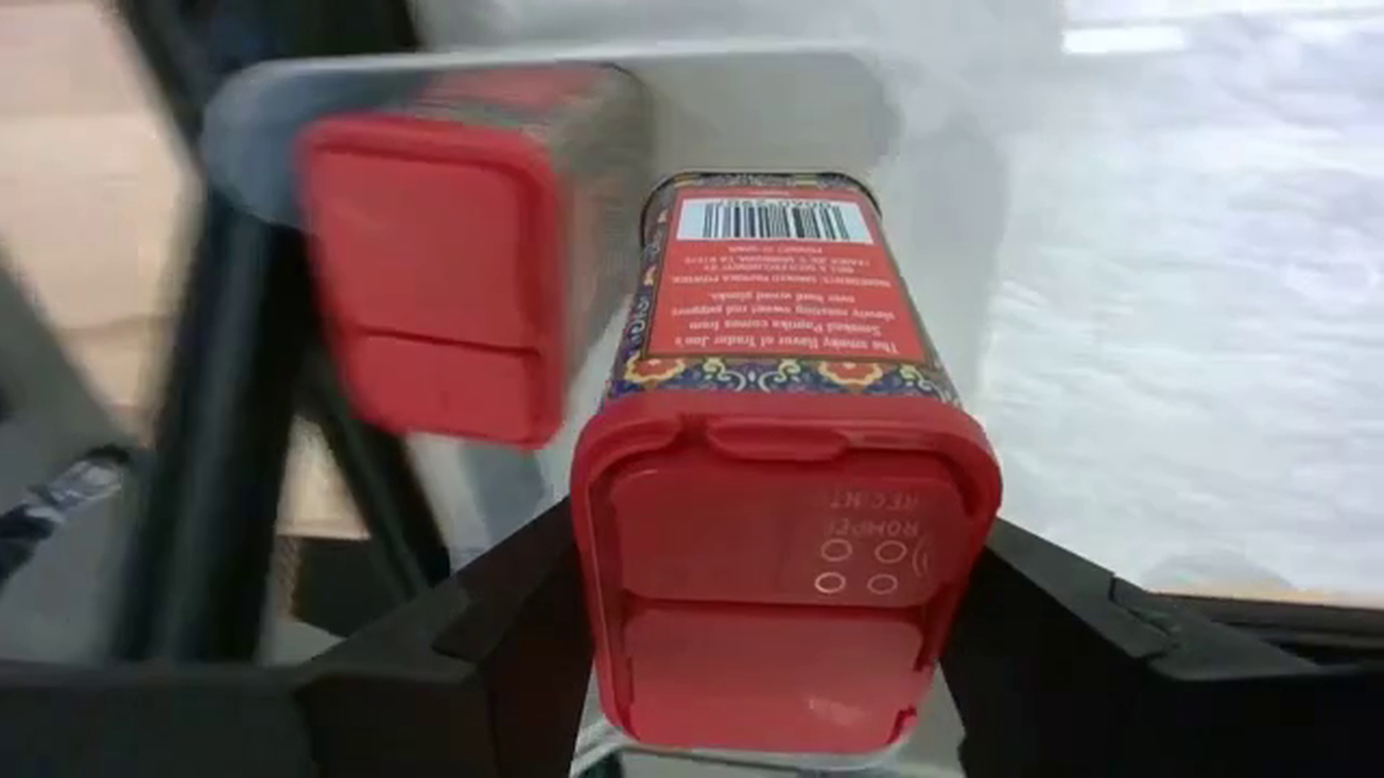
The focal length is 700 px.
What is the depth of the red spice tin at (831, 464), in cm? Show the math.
True size: about 4.2 cm
Opposite edges: (574, 464), (995, 464)
Size in the image = 995 - 574 = 421 px
Depth = focal length * true size / size in the image = 700 * 4.2 / 421 = 7.0 cm
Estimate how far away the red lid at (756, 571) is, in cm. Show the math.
True size: about 4.3 cm
Opposite edges: (586, 566), (964, 578)
Size in the image = sqrt((964 - 586)^2 + (578 - 566)^2) = 378 px
Depth = focal length * true size / size in the image = 700 * 4.3 / 378 = 8.0 cm
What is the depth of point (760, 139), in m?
0.197
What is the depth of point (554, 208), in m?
0.124
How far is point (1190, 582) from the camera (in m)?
0.266
